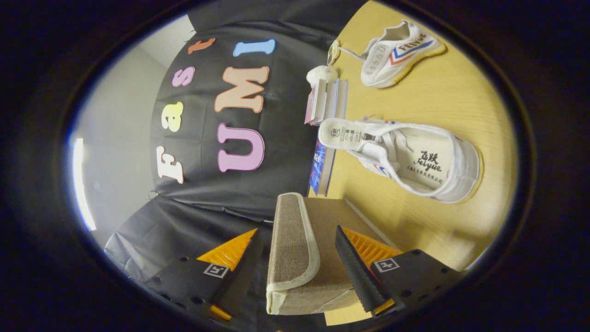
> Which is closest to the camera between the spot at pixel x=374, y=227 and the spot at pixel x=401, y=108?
spot at pixel x=401, y=108
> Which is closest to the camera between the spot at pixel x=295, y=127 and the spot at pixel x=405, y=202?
spot at pixel x=405, y=202
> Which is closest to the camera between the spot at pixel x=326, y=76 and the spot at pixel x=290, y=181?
spot at pixel x=326, y=76
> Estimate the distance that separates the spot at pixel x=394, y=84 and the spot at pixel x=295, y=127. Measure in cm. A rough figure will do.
68
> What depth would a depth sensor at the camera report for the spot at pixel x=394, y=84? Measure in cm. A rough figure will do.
19
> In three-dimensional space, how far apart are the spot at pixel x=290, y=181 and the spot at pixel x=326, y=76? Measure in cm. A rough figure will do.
69
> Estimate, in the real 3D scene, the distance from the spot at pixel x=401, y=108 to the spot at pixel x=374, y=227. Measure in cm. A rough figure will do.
24
